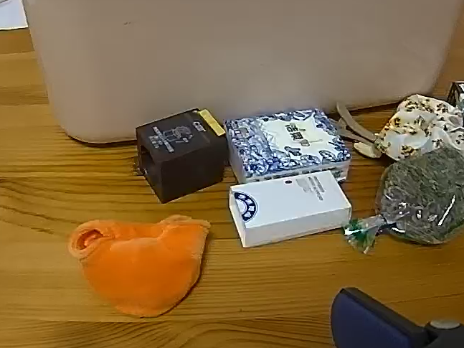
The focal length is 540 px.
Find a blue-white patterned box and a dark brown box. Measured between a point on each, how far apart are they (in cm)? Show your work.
Blue-white patterned box: pixel (287, 143), depth ~ 29.5 cm
Dark brown box: pixel (179, 154), depth ~ 28.0 cm
Gap in the image plane ~ 6.2 cm
Depth gap = 29.5 - 28.0 = 1.5 cm
Total distance = sqrt(gap in the image plane**2 + depth gap**2) = sqrt(6.2**2 + 1.5**2) = 6.4 cm
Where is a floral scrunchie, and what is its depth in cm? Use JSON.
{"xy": [430, 125], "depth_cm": 29.1}
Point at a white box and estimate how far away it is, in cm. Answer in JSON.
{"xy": [290, 208], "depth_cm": 27.0}
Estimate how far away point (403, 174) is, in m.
0.275
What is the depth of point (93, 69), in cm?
28.1
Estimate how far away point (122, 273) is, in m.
0.238
